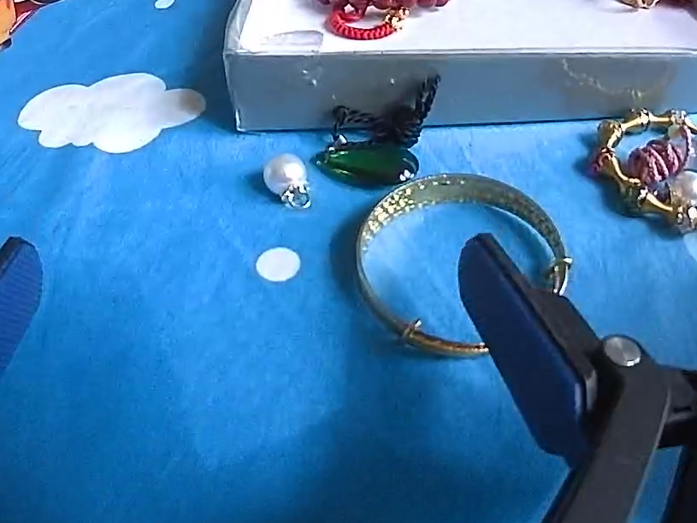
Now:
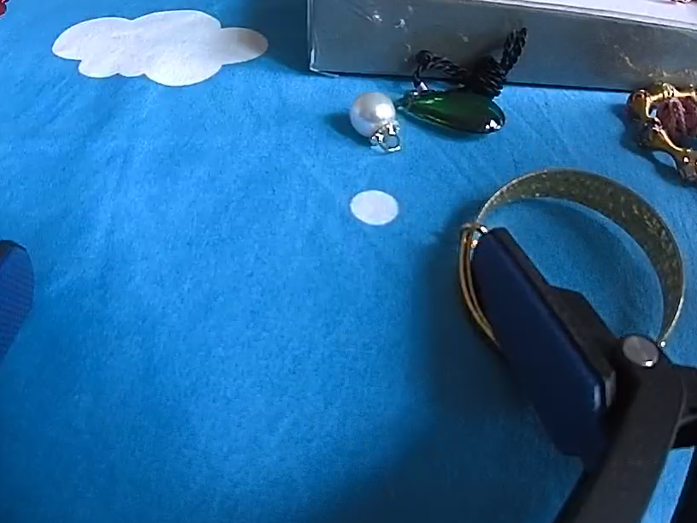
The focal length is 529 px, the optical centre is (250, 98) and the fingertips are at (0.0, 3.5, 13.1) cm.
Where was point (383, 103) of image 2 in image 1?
[293, 163]
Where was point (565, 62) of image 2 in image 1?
[493, 99]
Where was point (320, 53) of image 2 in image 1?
[244, 115]
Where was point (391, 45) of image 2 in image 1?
[313, 100]
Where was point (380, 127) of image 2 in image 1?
[290, 186]
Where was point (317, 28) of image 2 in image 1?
[238, 93]
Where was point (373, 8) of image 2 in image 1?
[285, 72]
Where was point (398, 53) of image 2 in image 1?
[322, 107]
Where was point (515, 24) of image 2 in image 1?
[428, 73]
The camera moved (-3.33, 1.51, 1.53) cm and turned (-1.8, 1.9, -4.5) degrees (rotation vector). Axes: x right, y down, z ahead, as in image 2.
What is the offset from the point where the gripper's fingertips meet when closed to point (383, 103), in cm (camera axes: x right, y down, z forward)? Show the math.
In image 1: (293, 163)
Lens distortion: small
Without the rotation = (293, 163) rotated by (1.8, -1.9, 4.5) degrees = (271, 149)
Shift in x = 271 - 383 = -112 px
Pixels from centre = 271 - 250 = 21 px
Depth = (focal length × move right - pixels from centre × move ahead) / shift = (529 × (-3.33) - 21 × 1.53) / (-112) = (-1761.57 - 32.13) / (-112) = -1793.7 / (-112) = 16.0 cm
Right of the camera = (x - centre x) × depth / focal length = (383 - 250) × 16.0 / 529 = 4.0 cm
Down from the camera = (y - centre y) × depth / focal length = (103 - 98) × 16.0 / 529 = 0.2 cm
Offset = (right, down, depth) - fingertips = (4.0, 0.2, 16.0) - (0.0, 3.5, 13.1) = (4.0, -3.3, 2.9) cm
Between the fingers? no
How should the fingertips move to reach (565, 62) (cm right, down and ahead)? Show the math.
In image 1: (493, 99)
Lens distortion: too large to triangulate
Estimated depth ≈ 16.8 cm
Right of the camera ≈ 11.5 cm
Down from the camera ≈ -1.3 cm
Offset = (right, down, depth) - fingertips = (11.5, -1.3, 16.8) - (0.0, 3.5, 13.1) = (11.5, -4.8, 3.7) cm
Between the fingers? no
